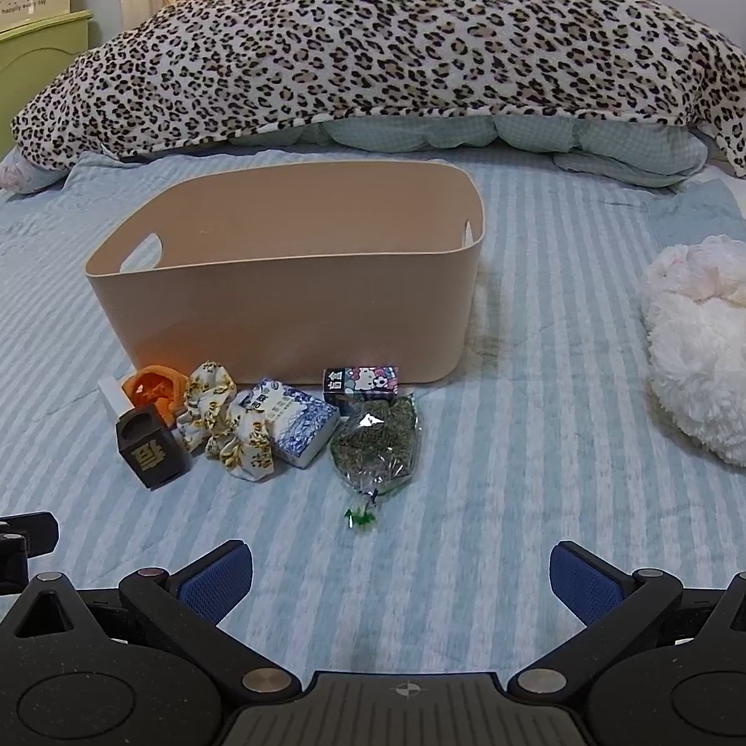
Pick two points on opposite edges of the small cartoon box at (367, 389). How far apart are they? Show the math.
Physical span ≈ 5.1 cm
Edges: (323, 391), (397, 388)
Span in the image = √((397 − 323)² + (391 − 388)²) = 74 px
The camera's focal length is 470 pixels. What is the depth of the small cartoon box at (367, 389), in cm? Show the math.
Depth = focal length × physical span ÷ span in the image = 470 × 5.1 ÷ 74 = 32.4 cm
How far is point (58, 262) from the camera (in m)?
0.490
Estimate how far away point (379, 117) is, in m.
0.650
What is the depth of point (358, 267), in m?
0.262
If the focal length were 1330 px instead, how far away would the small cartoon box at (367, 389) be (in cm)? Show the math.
Depth = focal length × physical span ÷ span in the image = 1330 × 5.1 ÷ 74 = 91.7 cm
